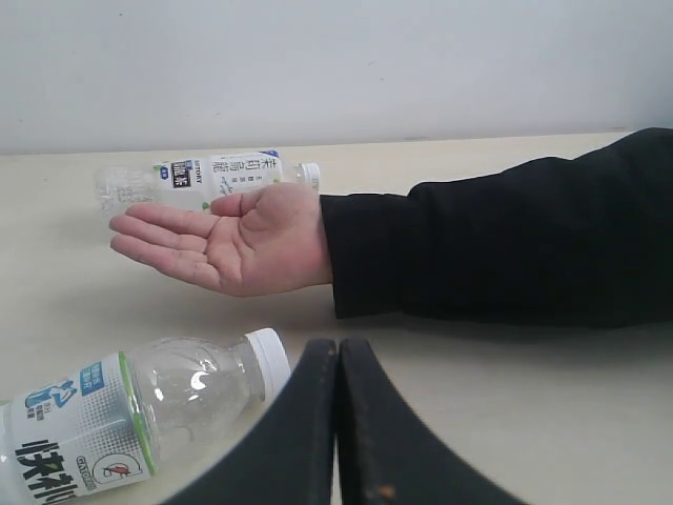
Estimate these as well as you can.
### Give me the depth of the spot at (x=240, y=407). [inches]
Approximately 12.2 inches.

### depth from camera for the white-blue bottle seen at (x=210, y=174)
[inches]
I'd say 19.3 inches.

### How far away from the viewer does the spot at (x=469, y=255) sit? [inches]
It's 12.3 inches away.

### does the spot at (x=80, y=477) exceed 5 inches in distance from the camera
yes

